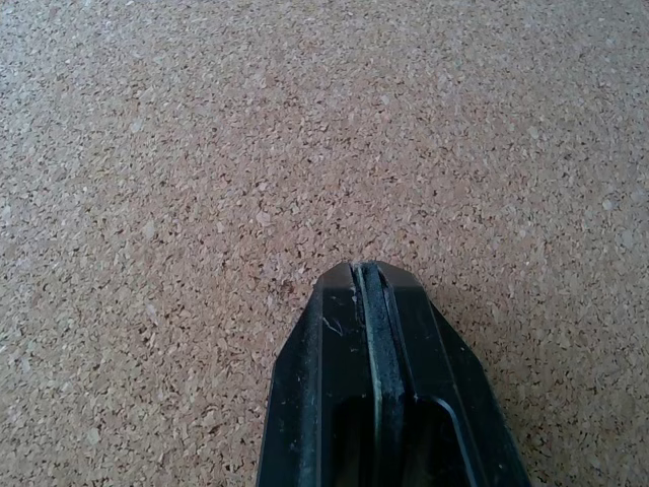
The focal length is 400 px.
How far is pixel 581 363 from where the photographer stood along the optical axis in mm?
98

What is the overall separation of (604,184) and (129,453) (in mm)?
146

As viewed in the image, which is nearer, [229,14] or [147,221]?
[147,221]

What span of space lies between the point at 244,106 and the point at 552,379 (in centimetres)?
11.8

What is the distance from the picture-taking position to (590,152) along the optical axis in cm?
12.1

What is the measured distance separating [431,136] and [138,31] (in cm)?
11.3

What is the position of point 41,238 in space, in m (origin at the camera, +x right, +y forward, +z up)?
(-0.081, 0.113, 0.002)

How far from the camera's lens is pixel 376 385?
0.061 meters

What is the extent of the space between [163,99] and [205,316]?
76mm

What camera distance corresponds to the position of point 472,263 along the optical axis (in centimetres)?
10.8

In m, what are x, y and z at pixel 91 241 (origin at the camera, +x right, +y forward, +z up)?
(-0.066, 0.113, 0.001)

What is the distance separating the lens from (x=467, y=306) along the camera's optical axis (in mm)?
103

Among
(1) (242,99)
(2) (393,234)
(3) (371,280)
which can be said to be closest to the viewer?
(3) (371,280)

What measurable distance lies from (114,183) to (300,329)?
3.09 inches

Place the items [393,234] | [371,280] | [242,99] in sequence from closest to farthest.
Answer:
[371,280]
[393,234]
[242,99]

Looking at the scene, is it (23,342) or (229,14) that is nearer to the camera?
(23,342)

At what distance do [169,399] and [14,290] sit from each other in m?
0.054

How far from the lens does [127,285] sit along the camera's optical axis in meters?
0.107

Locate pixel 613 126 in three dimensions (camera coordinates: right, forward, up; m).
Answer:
(0.091, 0.125, 0.038)

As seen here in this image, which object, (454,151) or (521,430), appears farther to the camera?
(454,151)

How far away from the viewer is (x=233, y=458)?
9.0 centimetres

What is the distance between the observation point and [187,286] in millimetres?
107

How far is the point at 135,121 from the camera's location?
0.424 feet
